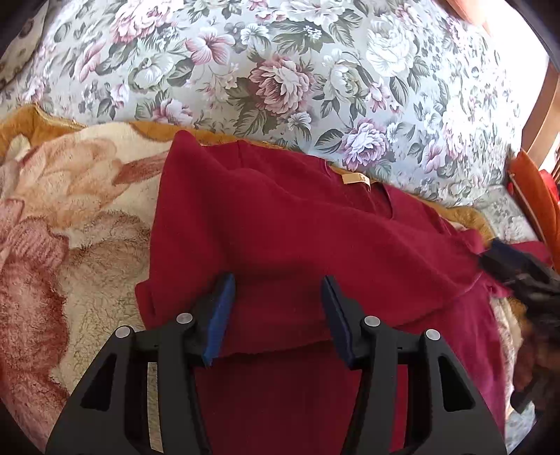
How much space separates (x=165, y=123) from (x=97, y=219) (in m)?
0.18

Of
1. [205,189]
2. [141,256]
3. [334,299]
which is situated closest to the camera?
[334,299]

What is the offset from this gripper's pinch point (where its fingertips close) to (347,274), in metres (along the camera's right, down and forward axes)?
(0.051, -0.002, 0.016)

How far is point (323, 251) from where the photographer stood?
152mm

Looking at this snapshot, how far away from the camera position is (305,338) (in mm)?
109

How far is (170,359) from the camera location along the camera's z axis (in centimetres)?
5.4

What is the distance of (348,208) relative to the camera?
19.5 cm

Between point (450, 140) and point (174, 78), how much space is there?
1.620 ft

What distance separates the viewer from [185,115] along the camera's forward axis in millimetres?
238

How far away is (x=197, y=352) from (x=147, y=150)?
0.21m

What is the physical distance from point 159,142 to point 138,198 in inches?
4.01

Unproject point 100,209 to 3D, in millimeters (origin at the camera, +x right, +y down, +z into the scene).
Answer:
(-134, -15, 124)

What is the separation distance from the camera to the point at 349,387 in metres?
0.09

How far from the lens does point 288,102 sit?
246 millimetres

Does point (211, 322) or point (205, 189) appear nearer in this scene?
point (211, 322)

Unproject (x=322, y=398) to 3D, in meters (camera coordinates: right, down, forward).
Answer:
(0.025, 0.093, 0.090)

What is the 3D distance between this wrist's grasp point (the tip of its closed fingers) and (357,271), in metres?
0.06

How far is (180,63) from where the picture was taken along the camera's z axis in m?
0.20

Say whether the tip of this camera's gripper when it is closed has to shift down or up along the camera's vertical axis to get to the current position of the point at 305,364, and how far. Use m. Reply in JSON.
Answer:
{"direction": "down", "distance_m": 0.040}

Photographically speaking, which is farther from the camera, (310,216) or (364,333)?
(310,216)

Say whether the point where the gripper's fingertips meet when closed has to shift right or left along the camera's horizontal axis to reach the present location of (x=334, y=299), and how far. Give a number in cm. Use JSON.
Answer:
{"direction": "right", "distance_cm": 2.7}

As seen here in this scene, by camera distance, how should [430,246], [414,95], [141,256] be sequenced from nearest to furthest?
1. [141,256]
2. [430,246]
3. [414,95]

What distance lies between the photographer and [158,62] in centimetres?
18.7

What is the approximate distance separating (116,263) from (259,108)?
24.0 cm

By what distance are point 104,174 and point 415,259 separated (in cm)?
30.0

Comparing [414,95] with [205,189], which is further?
[414,95]

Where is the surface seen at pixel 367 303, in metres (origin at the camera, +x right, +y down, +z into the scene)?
(0.064, 0.053, 0.137)
